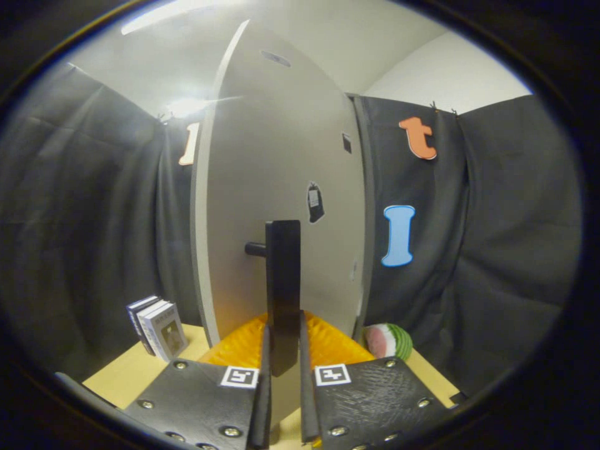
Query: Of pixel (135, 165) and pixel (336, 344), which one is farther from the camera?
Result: pixel (135, 165)
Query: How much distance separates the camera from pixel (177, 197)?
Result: 813 millimetres
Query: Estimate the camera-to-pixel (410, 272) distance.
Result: 917 millimetres
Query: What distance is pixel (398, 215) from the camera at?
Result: 906 millimetres
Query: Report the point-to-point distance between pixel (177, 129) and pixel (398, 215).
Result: 1240 millimetres
